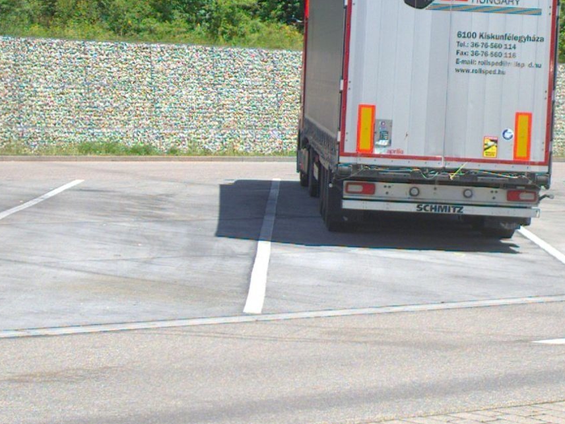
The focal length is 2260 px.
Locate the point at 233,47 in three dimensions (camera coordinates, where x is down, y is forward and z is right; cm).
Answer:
(-396, 5470, -118)

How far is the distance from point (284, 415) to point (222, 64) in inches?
1682

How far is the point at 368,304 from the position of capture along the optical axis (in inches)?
789

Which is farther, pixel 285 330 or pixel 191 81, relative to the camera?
pixel 191 81

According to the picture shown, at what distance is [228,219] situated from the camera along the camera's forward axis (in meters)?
30.5

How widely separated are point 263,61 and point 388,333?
3843 cm

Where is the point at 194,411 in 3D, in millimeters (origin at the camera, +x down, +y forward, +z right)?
(1050, 11984, -467)

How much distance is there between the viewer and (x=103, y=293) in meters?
20.2

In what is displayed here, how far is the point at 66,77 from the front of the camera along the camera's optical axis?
51.0 metres

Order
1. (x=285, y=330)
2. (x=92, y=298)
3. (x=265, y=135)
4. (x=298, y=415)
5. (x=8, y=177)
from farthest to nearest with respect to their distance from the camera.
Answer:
(x=265, y=135) → (x=8, y=177) → (x=92, y=298) → (x=285, y=330) → (x=298, y=415)

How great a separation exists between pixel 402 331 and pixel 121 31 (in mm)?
36059

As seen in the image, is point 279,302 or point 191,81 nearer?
point 279,302

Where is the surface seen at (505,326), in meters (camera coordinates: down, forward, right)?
(0.90, 17.93, 1.77)

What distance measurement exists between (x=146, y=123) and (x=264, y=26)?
632cm

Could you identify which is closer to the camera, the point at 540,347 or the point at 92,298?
the point at 540,347

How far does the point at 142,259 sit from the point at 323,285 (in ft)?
9.38

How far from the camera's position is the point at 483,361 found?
14949 mm

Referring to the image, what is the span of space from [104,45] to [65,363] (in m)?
37.7

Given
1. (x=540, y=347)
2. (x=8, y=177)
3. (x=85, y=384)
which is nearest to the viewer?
(x=85, y=384)

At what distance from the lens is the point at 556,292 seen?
22.0 m

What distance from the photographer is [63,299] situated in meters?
19.5

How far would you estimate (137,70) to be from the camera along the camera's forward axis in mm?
52503

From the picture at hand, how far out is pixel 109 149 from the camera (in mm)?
50288
